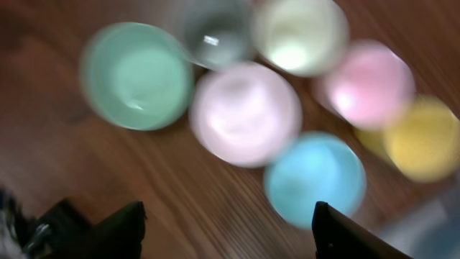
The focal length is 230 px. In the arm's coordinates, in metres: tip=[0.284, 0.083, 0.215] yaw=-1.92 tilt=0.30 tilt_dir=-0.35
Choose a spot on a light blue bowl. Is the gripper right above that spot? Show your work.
Light blue bowl: pixel (315, 173)
Spot straight below the gripper: (229, 127)
Gap right in the picture ≈ 0.124 m
Gap up in the picture ≈ -0.065 m
Picture right, in the arm's axes = (cos(yaw), sin(yaw)) = (cos(-1.92), sin(-1.92)) = (-0.342, -0.940)
Picture up, in the arm's axes = (-sin(yaw), cos(yaw)) = (0.940, -0.342)
Move = gap right × picture right + gap up × picture up = 0.124 × (-0.342, -0.940) + (-0.065) × (0.940, -0.342) = (-0.104, -0.094) m
New position = tip + move = (0.284, 0.083) + (-0.104, -0.094) = (0.180, -0.011) m
Distance to move = √((-0.104)² + (-0.094)²) = 0.140 m
Lined up (within 0.02 m)? 0.140 ≥ 0.02, so no
